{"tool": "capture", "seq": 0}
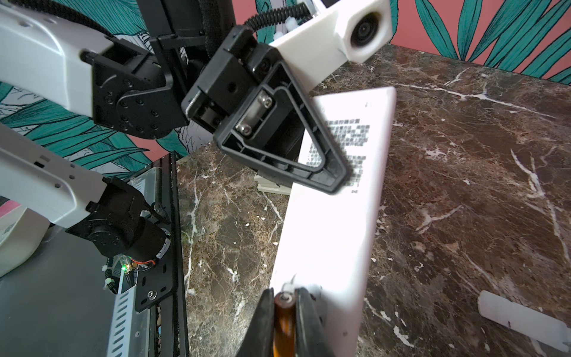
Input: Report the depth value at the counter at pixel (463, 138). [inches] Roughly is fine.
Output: Roughly 13 inches.
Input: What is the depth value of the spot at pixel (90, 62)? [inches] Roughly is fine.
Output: Roughly 6 inches.
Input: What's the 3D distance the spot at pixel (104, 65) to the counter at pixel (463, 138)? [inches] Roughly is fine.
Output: Roughly 19 inches.
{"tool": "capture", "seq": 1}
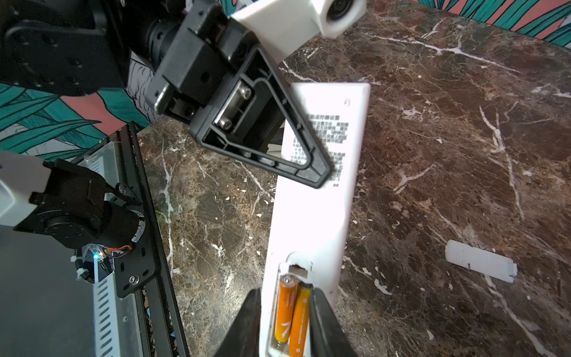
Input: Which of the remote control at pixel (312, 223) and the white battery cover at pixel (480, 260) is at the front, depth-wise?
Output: The remote control.
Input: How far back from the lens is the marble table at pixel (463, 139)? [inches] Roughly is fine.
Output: Roughly 12 inches.
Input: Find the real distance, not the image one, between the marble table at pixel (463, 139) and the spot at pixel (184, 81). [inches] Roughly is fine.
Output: Roughly 14 inches.
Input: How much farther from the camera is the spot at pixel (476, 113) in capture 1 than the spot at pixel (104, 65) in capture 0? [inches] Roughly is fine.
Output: 6 inches.
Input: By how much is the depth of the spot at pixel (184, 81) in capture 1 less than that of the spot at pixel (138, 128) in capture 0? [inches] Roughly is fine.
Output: 3 inches.
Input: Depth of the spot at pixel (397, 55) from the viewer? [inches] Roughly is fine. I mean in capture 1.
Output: Roughly 16 inches.
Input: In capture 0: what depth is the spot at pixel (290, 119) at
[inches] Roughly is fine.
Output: Roughly 6 inches.
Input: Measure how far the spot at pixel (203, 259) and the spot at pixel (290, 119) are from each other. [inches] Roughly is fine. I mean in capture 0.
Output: Roughly 12 inches.
